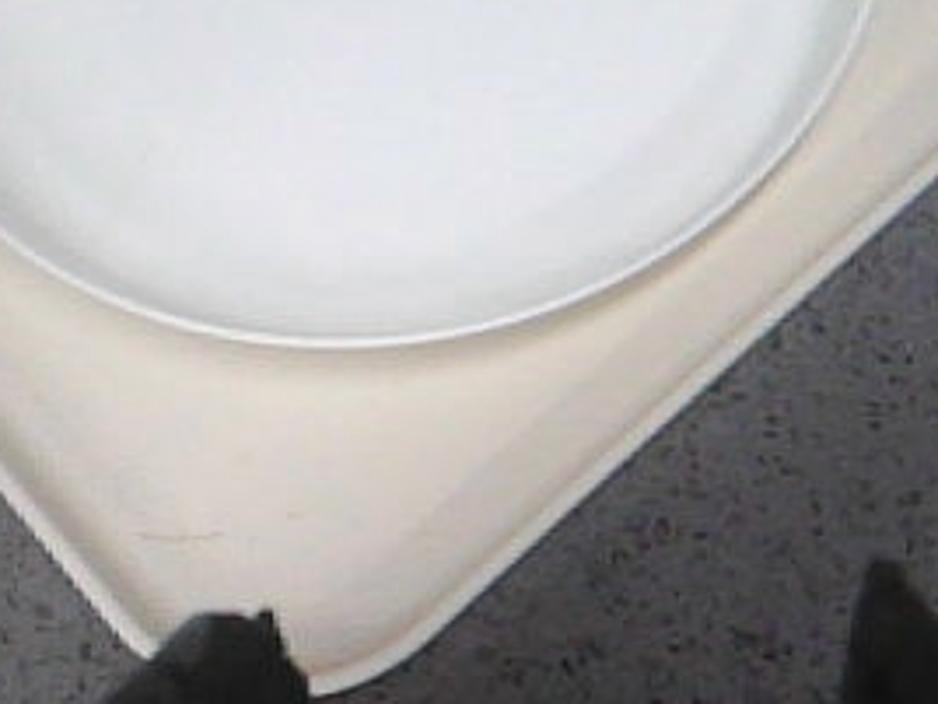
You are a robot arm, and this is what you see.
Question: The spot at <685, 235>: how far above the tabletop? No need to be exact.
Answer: 16 mm

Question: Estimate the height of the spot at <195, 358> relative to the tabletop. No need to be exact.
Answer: 0 mm

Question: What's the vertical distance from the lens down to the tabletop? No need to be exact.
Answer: 270 mm

